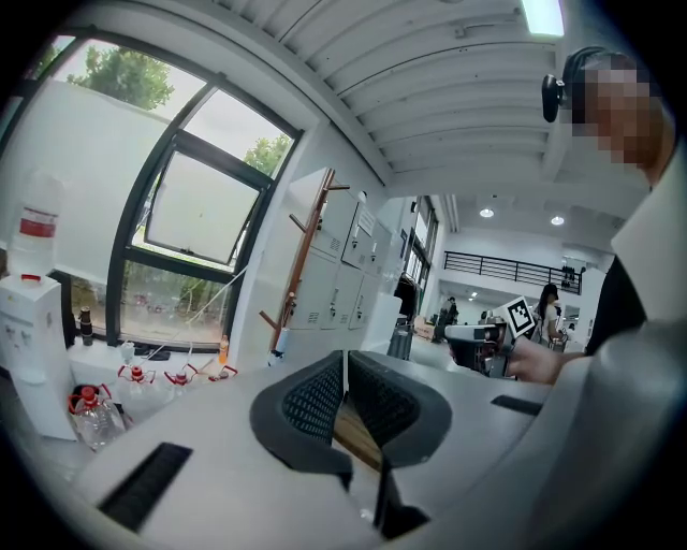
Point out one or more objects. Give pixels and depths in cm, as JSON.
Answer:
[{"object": "umbrella", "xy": [282, 342], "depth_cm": 57.3}, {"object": "coat stand", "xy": [297, 269], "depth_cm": 62.4}]

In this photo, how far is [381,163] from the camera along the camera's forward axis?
73.54 inches

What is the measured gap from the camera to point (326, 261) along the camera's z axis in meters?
0.956

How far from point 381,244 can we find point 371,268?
0.795 ft

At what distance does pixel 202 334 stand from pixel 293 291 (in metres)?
1.283

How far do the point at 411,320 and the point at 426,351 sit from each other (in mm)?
1270

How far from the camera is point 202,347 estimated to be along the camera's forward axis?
3.433ft

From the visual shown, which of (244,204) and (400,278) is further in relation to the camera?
(400,278)

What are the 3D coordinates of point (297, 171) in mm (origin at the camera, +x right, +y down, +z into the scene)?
(-387, -829, 1159)

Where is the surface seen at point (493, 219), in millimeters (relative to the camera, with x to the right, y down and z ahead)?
(6071, -2218, 5119)

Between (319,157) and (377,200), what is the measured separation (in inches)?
41.98

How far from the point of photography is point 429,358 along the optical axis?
300.2 centimetres

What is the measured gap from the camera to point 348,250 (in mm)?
1068

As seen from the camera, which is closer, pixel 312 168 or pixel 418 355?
pixel 312 168

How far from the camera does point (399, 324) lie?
2.353 meters

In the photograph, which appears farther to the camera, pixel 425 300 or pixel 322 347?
pixel 425 300

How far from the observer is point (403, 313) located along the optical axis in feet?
9.505

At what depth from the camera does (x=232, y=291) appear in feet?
3.951
